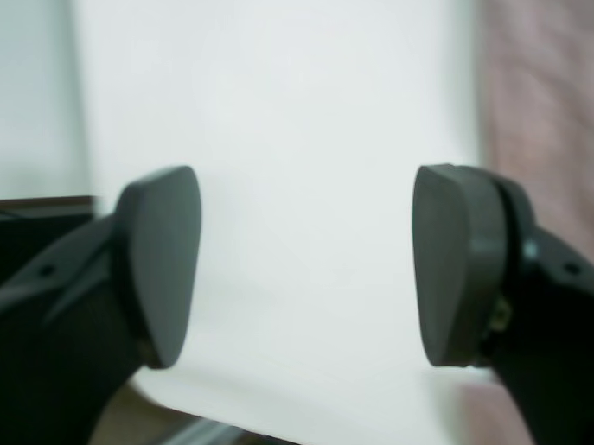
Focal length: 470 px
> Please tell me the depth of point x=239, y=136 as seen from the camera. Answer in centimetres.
28.0 centimetres
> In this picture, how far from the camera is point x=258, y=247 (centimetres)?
27.9 centimetres
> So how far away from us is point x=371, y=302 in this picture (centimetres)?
24.4 centimetres
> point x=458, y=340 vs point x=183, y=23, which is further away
point x=183, y=23
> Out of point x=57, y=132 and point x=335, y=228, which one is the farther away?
point x=57, y=132
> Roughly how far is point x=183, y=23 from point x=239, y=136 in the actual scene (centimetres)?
8.2 centimetres
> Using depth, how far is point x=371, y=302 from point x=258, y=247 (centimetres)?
7.6 centimetres
